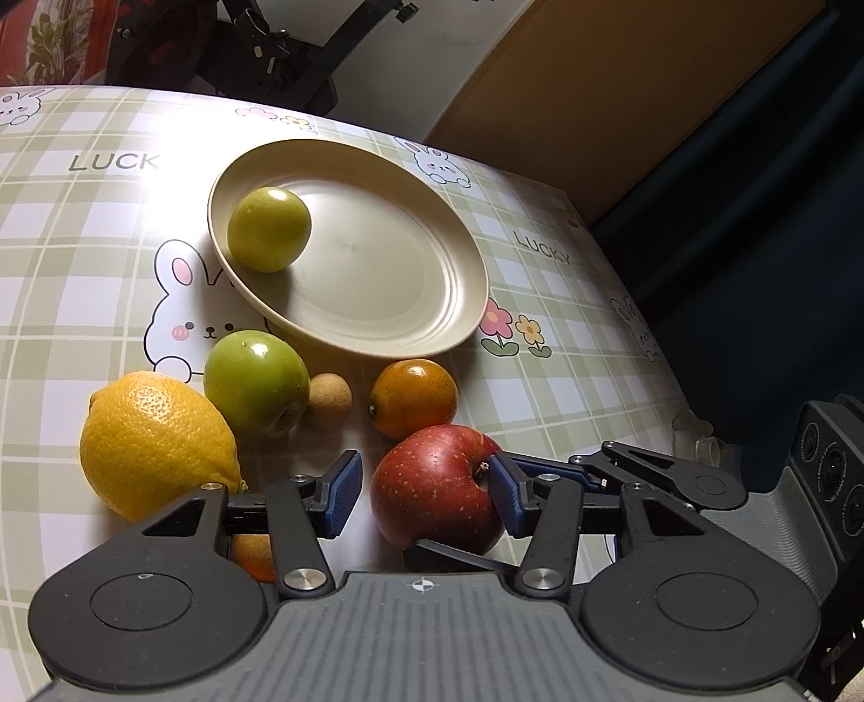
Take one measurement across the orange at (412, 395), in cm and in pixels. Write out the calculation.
True size ≈ 4.4 cm
Endpoints: (370, 412), (454, 380)
Size in the image = √((454 − 370)² + (412 − 380)²) = 90 px
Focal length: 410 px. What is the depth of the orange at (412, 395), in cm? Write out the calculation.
Distance from the camera = focal length × true size ÷ size in the image = 410 × 4.4 ÷ 90 = 20.0 cm
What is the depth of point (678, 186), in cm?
50.3
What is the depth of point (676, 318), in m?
0.502
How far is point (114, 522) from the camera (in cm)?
12.0
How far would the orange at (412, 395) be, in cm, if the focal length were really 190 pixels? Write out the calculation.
Distance from the camera = focal length × true size ÷ size in the image = 190 × 4.4 ÷ 90 = 9.3 cm
